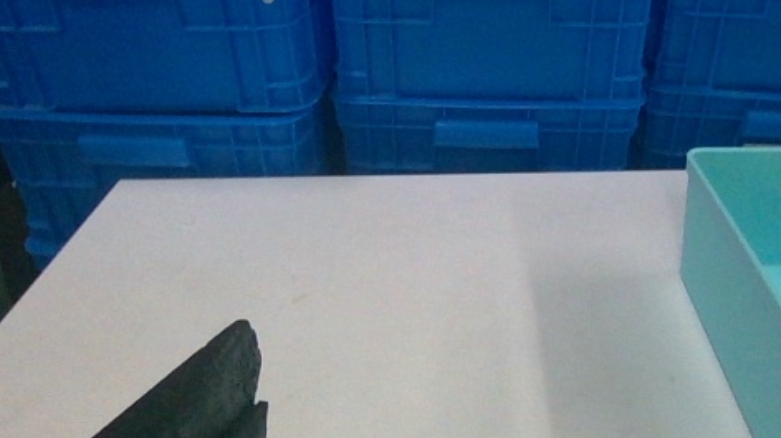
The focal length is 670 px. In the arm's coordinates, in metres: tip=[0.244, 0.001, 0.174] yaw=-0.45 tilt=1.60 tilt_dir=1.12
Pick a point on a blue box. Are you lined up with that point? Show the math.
Blue box: at (730, 309)
Where the gripper would land if lowered straight down: below the image
Offset right in the image ≈ 0.140 m
Offset up in the image ≈ 0.233 m
Image right, in the arm's axes = (cos(yaw), sin(yaw)) = (cos(-0.45), sin(-0.45)) = (0.900, -0.435)
Image up, in the arm's axes = (-sin(yaw), cos(yaw)) = (0.435, 0.900)
Move = offset right * image right + offset up * image up = 0.140 * (0.900, -0.435) + 0.233 * (0.435, 0.900) = (0.227, 0.149) m
New position = tip + move = (0.244, 0.001) + (0.227, 0.149) = (0.471, 0.150) m
Distance to move = sqrt(0.227^2 + 0.149^2) = 0.272 m
Lined up (within 0.02 m)? 0.272 >= 0.02, so no
